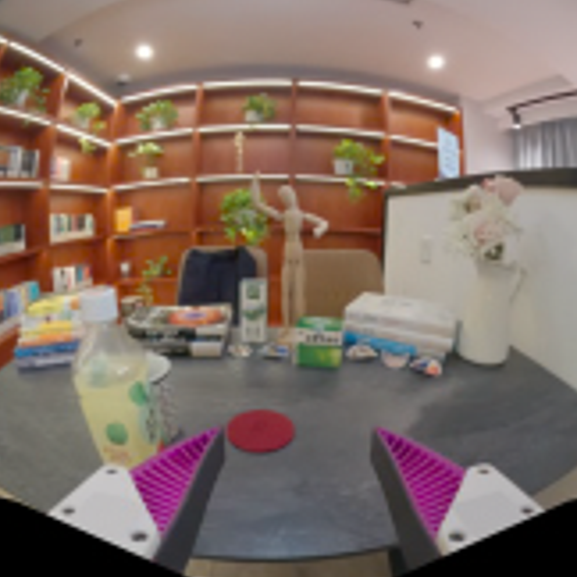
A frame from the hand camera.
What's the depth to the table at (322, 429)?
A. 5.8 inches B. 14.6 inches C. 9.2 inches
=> B. 14.6 inches
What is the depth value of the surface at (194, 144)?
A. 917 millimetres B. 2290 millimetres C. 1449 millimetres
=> B. 2290 millimetres
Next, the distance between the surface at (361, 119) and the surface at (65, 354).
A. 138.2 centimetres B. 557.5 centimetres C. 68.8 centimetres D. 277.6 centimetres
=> D. 277.6 centimetres
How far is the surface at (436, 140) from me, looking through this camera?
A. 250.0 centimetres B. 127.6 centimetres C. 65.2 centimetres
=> A. 250.0 centimetres
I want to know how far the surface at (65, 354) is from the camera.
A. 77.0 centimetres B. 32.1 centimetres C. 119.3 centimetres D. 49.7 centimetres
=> D. 49.7 centimetres
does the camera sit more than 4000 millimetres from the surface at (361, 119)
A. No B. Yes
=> A. No
